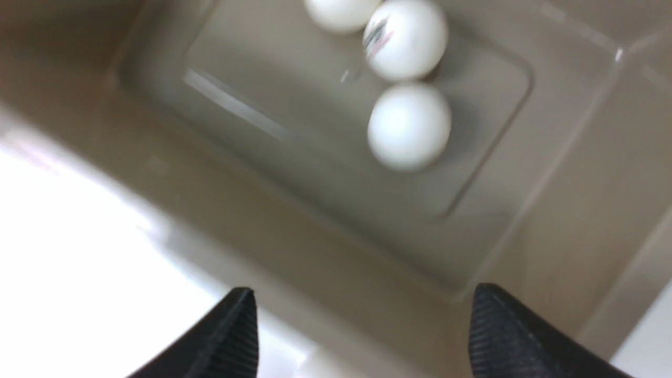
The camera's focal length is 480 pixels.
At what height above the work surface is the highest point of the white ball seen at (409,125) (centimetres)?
3.5 cm
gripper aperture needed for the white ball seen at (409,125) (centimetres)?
4.1 cm
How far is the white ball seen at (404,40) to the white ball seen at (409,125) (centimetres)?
4.1 cm
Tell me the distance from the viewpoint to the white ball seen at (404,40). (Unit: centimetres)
22.9 cm
